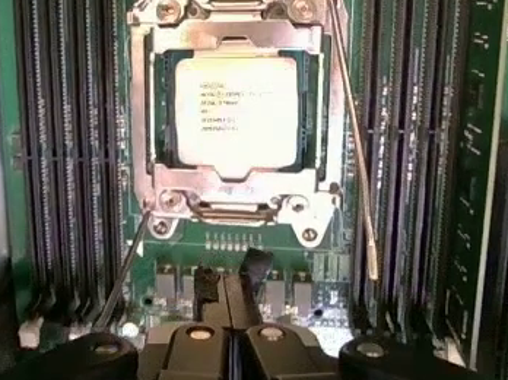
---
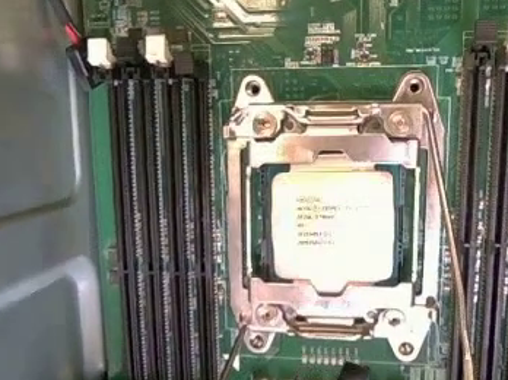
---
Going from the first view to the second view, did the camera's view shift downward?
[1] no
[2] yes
1
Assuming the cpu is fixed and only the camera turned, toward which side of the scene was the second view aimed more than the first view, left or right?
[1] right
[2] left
2
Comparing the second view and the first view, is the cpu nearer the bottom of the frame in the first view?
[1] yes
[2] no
2
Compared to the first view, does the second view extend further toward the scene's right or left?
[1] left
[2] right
1
